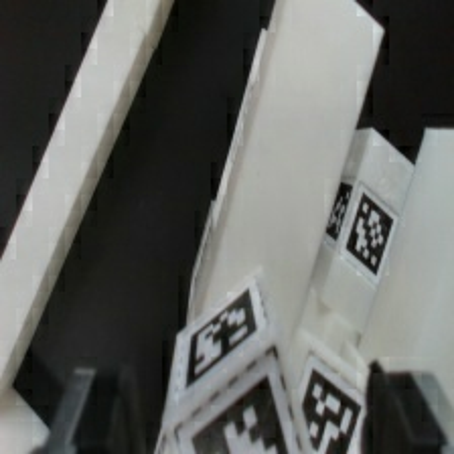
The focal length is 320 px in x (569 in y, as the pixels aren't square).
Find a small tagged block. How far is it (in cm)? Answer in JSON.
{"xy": [252, 414], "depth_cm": 7.6}
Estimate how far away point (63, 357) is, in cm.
20.7
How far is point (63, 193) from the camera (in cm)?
17.3
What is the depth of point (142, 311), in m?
0.207
